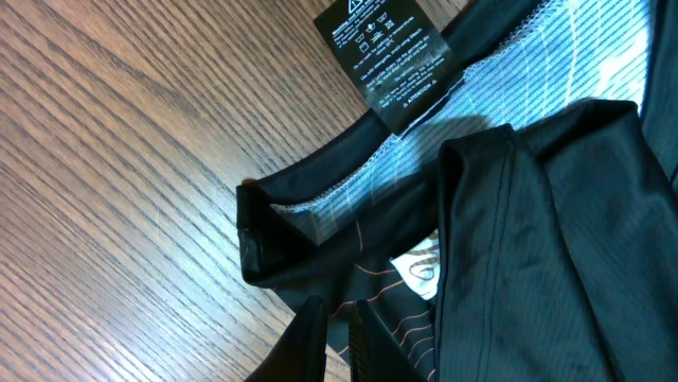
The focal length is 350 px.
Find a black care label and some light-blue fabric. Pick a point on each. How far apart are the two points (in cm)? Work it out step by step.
Black care label: at (387, 44), depth ~ 11.2 cm
Light-blue fabric: at (573, 56), depth ~ 11.7 cm
Difference across the image ~ 6.5 cm
Depth difference = 11.7 - 11.2 = 0.5 cm
Distance = sqrt(difference across the image**2 + depth difference**2) = sqrt(6.5**2 + 0.5**2) = 6.5 cm
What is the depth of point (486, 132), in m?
0.125
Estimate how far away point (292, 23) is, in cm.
12.3
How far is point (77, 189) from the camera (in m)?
0.150
